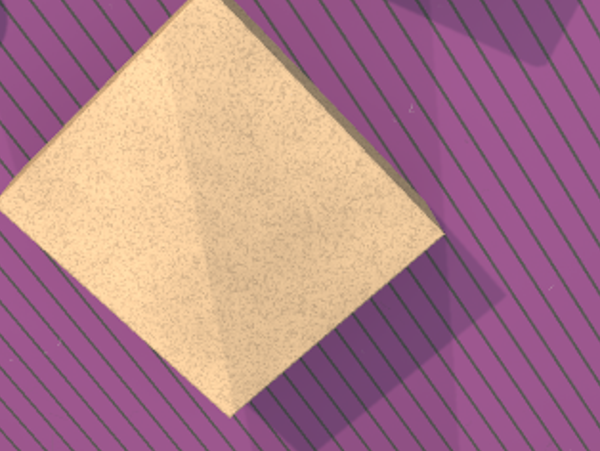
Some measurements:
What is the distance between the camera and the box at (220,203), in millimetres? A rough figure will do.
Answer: 313 mm
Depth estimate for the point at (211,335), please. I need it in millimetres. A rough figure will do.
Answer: 327 mm
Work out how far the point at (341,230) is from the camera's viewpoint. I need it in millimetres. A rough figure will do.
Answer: 318 mm
